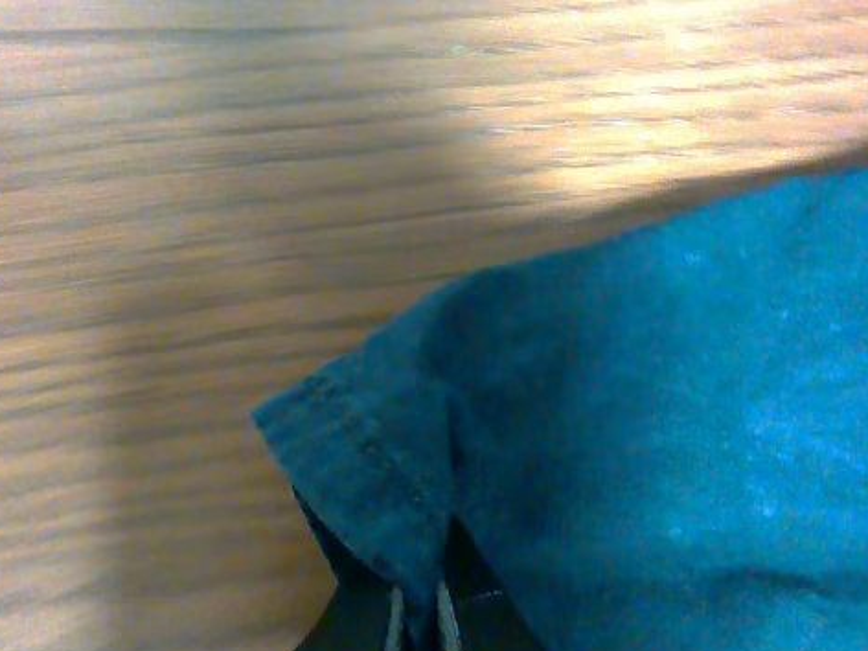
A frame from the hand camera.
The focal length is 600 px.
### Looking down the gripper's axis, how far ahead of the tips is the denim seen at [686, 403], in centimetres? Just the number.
2.1

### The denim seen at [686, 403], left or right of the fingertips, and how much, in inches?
1.9 right

